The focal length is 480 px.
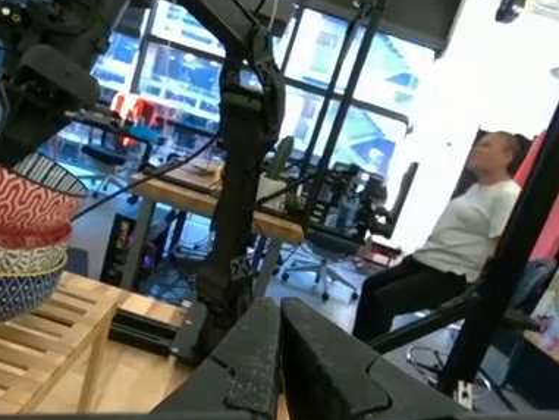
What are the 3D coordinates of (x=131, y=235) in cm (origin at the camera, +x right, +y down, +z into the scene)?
(-82.4, 14.3, 256.7)

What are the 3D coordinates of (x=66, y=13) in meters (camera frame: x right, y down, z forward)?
(-0.178, -0.163, 0.388)

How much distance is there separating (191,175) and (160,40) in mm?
2649

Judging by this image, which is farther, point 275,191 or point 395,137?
point 395,137

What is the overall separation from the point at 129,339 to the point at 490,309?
55.8 centimetres

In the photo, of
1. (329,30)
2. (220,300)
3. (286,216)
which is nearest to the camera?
(220,300)

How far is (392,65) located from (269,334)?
5088 mm

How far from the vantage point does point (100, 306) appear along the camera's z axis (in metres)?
0.456

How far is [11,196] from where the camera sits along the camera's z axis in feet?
0.968

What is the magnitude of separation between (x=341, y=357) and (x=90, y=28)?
0.409 m

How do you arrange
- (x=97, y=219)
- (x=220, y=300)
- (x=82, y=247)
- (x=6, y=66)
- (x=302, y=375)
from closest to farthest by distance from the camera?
(x=302, y=375), (x=6, y=66), (x=220, y=300), (x=82, y=247), (x=97, y=219)

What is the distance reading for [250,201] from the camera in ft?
2.160

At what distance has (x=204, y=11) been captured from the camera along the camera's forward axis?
0.499m

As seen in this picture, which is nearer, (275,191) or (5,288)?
(5,288)

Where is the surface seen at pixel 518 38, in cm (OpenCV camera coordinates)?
(204.4, -146.5, 435.2)

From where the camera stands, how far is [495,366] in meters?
3.482

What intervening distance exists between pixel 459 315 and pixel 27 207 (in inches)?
24.18

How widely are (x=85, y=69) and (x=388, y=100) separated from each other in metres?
4.735

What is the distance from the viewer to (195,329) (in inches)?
30.14

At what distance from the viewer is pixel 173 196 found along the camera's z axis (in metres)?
1.942

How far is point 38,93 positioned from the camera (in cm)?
37.7

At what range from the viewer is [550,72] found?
4.223m

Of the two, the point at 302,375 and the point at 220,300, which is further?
the point at 220,300
